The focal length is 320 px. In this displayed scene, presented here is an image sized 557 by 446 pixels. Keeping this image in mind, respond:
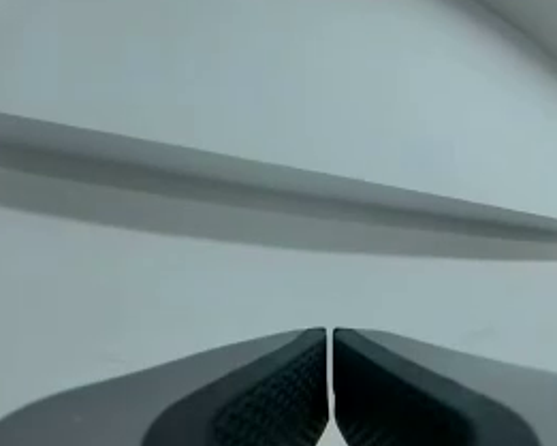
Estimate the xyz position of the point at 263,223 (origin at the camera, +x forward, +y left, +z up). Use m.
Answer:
(0.868, 0.040, -0.001)

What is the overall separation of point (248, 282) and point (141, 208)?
0.32m

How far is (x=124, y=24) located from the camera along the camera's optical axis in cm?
70.7

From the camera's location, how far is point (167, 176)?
2.642 ft

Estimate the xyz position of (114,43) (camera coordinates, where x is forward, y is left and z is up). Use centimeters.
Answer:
(68.2, 41.3, 41.8)

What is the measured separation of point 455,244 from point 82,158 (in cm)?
120.7

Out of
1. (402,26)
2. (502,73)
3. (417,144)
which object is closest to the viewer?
(417,144)

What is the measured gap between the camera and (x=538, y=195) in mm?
1118

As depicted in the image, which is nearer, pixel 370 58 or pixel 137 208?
pixel 137 208

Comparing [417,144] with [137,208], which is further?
[417,144]

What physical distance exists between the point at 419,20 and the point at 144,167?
53.30 inches

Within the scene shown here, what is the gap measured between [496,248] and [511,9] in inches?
75.93

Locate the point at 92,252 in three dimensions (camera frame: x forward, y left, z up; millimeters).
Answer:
(708, 422, -76)

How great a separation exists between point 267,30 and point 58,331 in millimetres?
944

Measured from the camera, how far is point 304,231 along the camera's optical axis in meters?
0.90

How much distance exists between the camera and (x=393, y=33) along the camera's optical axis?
1106mm

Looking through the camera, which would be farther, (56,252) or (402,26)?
(402,26)

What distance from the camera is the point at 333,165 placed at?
2.594 feet

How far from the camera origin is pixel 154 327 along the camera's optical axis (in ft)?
2.33

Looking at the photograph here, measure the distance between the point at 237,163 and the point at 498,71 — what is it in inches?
61.56

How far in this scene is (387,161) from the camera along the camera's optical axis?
2.826 ft

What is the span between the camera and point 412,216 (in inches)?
41.43

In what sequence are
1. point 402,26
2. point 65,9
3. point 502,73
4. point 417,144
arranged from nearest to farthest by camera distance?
point 65,9 < point 417,144 < point 402,26 < point 502,73
